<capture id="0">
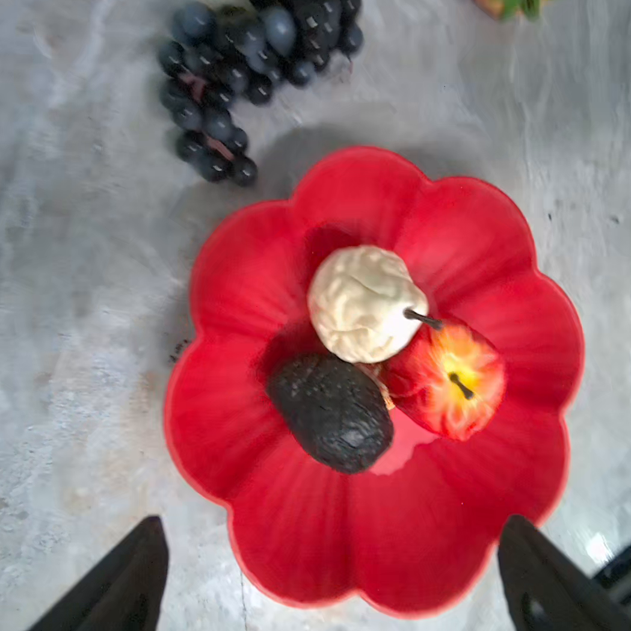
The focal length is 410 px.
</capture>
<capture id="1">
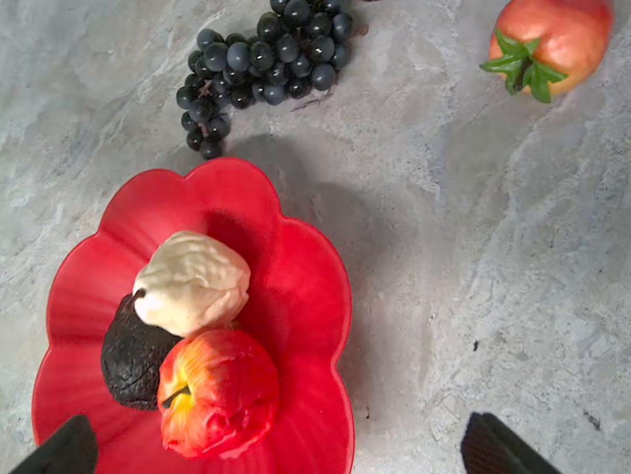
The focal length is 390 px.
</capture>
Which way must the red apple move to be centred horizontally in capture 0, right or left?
Left.
